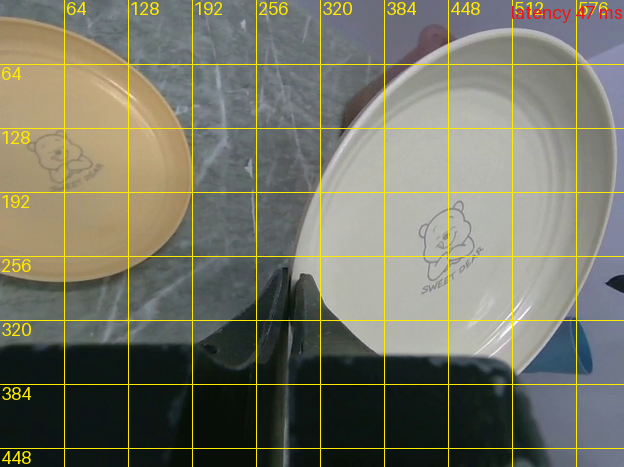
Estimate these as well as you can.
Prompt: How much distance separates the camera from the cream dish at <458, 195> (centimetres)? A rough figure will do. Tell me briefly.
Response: 19 cm from the camera.

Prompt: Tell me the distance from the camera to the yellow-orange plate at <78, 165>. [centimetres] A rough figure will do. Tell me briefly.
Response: I'd estimate 30 cm.

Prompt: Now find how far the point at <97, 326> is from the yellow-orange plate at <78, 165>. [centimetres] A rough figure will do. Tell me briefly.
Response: Close to 13 cm.

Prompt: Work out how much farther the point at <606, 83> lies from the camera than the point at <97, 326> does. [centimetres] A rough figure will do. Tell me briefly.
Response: That's about 44 cm.

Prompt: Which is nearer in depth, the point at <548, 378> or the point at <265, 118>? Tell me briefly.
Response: The point at <265, 118>.

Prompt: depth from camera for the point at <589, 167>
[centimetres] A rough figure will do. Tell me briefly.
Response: I'd estimate 20 cm.

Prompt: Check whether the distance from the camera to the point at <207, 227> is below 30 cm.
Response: No.

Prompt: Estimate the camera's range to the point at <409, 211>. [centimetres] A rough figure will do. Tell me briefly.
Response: Around 18 cm.

